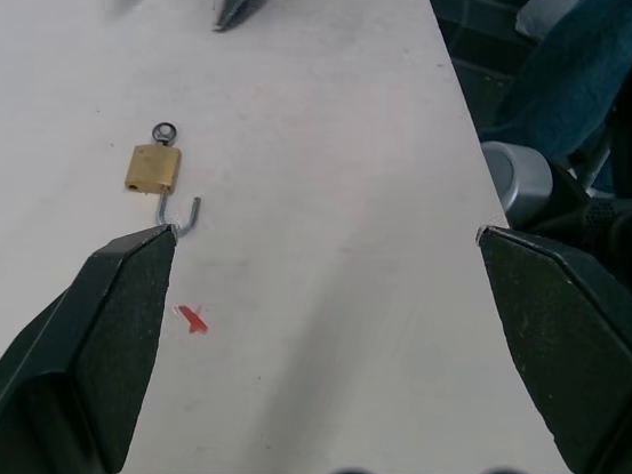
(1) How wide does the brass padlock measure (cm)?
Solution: Approx. 2.3 centimetres.
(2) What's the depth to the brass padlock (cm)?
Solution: Approx. 21.9 centimetres.
